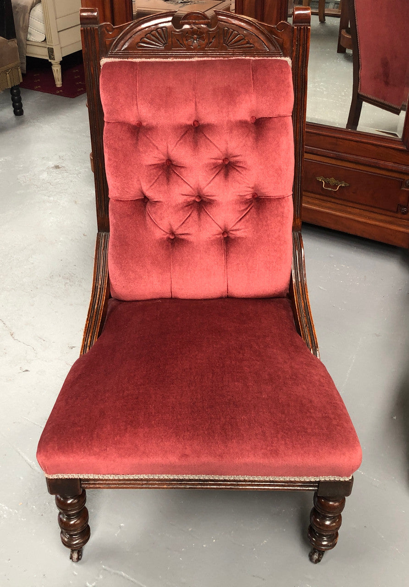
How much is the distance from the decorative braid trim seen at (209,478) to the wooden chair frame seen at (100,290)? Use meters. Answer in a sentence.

In the real scene, the decorative braid trim seen at (209,478) and the wooden chair frame seen at (100,290) are separated by 0.478 meters, point to point.

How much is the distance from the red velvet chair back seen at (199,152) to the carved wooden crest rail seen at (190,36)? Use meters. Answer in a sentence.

In the real scene, the red velvet chair back seen at (199,152) and the carved wooden crest rail seen at (190,36) are separated by 0.239 meters, point to point.

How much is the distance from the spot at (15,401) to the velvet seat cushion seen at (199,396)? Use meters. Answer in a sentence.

In the real scene, the spot at (15,401) and the velvet seat cushion seen at (199,396) are separated by 0.670 meters, point to point.

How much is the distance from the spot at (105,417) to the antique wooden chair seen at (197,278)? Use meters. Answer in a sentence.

In the real scene, the spot at (105,417) and the antique wooden chair seen at (197,278) are separated by 0.410 meters, point to point.

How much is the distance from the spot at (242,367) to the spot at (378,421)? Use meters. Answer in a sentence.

In the real scene, the spot at (242,367) and the spot at (378,421) are separated by 0.536 meters, point to point.

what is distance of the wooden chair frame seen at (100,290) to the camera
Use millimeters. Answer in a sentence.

The wooden chair frame seen at (100,290) lies at roughly 1830 millimeters from the camera.

